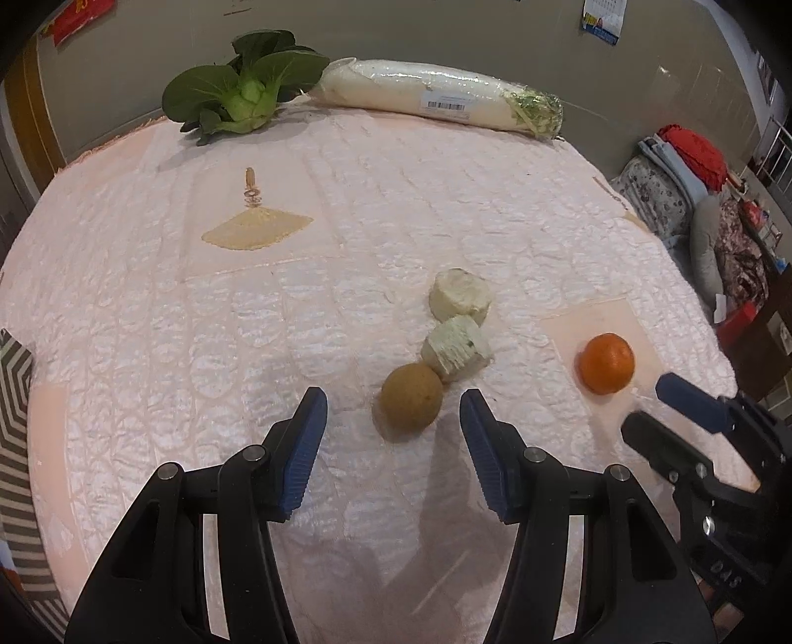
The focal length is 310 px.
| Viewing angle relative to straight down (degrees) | 31 |
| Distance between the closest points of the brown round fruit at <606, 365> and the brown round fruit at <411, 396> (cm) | 8.8 |
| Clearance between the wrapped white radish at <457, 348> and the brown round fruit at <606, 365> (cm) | 6.4 |
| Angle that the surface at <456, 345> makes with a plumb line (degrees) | 67 |
